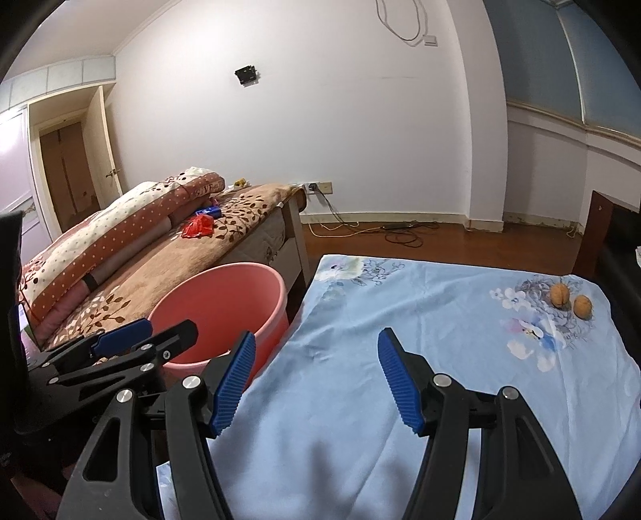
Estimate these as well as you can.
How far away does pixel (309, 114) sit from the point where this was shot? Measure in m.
I'd estimate 1.451m.
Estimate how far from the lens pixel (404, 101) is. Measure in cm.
It's about 124.0cm away.
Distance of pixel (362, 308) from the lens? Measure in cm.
The depth is 32.3cm.
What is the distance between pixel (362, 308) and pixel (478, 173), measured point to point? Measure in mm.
Estimated: 1515mm.
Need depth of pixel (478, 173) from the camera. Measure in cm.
I'd say 125.6cm.
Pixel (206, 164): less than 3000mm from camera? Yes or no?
yes
